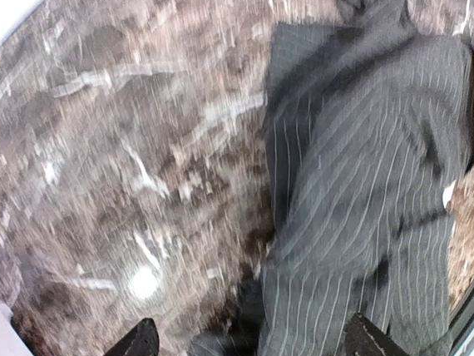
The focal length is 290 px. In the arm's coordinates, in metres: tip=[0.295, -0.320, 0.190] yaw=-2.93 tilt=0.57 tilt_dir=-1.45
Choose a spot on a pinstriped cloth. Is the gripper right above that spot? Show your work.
Pinstriped cloth: pixel (371, 122)
Going straight down, the gripper lands at: (240, 266)
Gap right in the picture ~ 0.104 m
Gap up in the picture ~ 0.117 m
Picture right, in the arm's axes = (cos(yaw), sin(yaw)) = (cos(-2.93), sin(-2.93)) = (-0.978, -0.210)
Picture up, in the arm's axes = (-sin(yaw), cos(yaw)) = (0.210, -0.978)
Move = gap right * picture right + gap up * picture up = 0.104 * (-0.978, -0.210) + 0.117 * (0.210, -0.978) = (-0.077, -0.136) m
Goal = tip + move = (0.295, -0.320) + (-0.077, -0.136) = (0.218, -0.456) m
Distance to move = sqrt((-0.077)**2 + (-0.136)**2) = 0.156 m
Lined up (within 0.02 m)? 0.156 >= 0.02, so no
